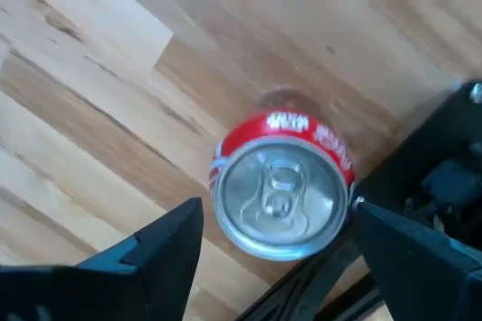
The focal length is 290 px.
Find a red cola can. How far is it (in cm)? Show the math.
Pixel: (282, 175)
Edges: (261, 257), (298, 110)
Span in pixels = √((298 - 261)² + (257 - 110)²) = 152 px
Physical span ≈ 6.3 cm
Depth = focal length · physical span / span in pixels = 290 · 6.3 / 152 = 12.0 cm
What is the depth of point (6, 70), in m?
0.239
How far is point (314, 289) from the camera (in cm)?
23.5
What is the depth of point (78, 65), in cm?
23.1
